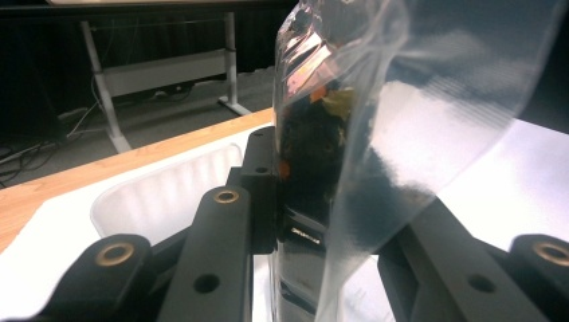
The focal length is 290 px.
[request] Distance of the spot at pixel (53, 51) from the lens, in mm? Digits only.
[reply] 1587
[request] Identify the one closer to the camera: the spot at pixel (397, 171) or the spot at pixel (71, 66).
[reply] spot at pixel (397, 171)
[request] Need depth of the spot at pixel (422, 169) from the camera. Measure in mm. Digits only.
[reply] 60
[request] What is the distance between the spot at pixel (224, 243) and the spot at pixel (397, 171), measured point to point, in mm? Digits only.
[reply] 40
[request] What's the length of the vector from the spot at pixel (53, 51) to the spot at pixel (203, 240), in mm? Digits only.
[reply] 2070
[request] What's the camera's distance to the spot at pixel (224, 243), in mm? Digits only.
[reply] 61
